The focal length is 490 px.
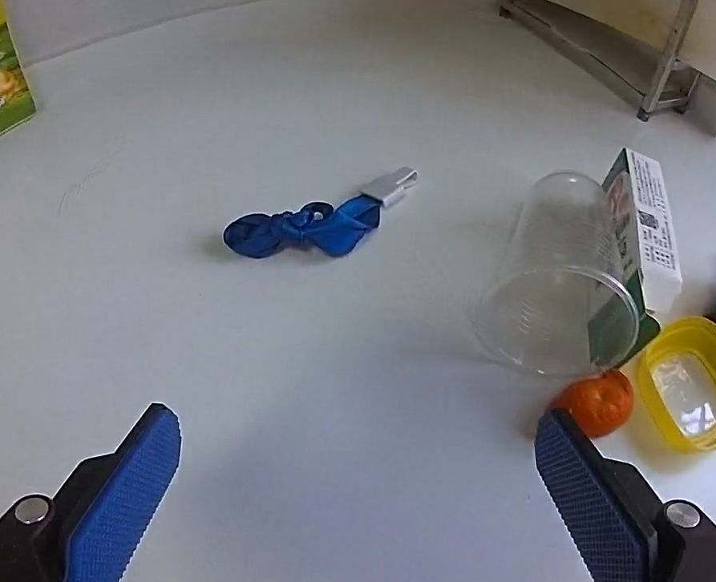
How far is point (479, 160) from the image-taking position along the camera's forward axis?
12.18 inches

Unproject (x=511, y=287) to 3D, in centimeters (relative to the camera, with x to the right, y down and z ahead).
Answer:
(8.1, -0.2, 24.9)

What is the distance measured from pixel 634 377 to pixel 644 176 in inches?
4.38

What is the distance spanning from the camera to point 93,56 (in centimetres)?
33.0

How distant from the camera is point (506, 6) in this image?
46.2 centimetres

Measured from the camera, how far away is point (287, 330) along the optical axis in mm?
228

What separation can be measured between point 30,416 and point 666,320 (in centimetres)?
33.8

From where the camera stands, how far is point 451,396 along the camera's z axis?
21.2cm

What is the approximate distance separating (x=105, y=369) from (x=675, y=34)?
0.46m

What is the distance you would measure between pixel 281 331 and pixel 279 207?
81 millimetres

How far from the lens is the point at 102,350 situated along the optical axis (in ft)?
0.70

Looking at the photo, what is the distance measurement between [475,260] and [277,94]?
0.20 metres

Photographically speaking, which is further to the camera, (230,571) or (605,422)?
(605,422)

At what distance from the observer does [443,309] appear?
23.9cm

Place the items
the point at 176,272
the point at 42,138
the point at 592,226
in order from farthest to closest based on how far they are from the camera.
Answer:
the point at 42,138 > the point at 176,272 > the point at 592,226

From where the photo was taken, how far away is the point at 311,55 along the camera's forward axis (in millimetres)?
384

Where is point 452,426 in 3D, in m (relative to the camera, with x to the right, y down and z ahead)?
(0.041, 0.059, 0.204)

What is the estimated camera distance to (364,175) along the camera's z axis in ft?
0.96

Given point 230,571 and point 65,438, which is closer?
point 230,571

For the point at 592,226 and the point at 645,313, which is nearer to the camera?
the point at 645,313

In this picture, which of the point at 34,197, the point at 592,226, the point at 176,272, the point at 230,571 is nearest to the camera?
the point at 230,571

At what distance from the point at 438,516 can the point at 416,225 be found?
0.511ft

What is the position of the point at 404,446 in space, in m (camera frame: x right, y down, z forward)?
(0.019, 0.065, 0.198)
